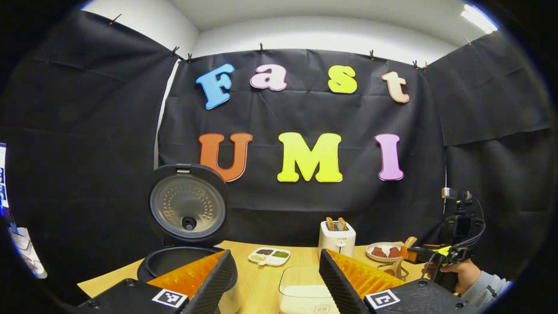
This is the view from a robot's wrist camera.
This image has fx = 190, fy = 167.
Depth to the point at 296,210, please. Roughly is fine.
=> About 88 cm
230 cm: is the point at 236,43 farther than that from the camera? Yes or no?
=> No
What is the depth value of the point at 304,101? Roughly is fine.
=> About 98 cm
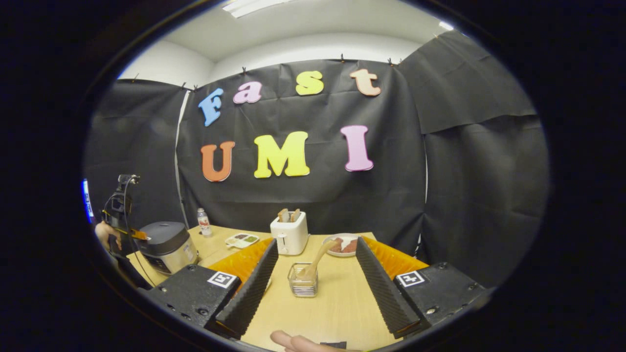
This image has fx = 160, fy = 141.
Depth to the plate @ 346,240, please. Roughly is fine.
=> About 70 cm
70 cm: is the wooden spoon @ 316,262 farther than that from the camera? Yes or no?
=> No
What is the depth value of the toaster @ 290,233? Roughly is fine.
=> About 60 cm
